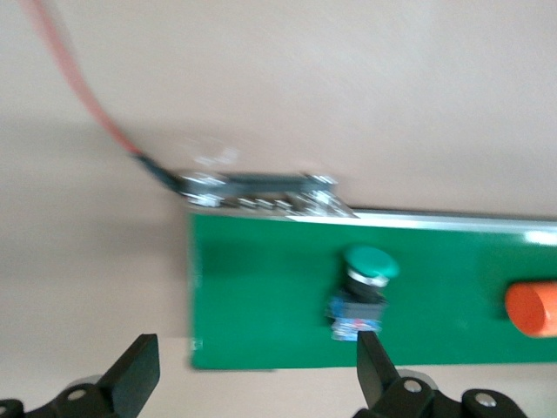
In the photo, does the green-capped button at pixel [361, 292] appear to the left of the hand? no
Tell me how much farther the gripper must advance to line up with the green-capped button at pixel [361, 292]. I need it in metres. 0.120 m
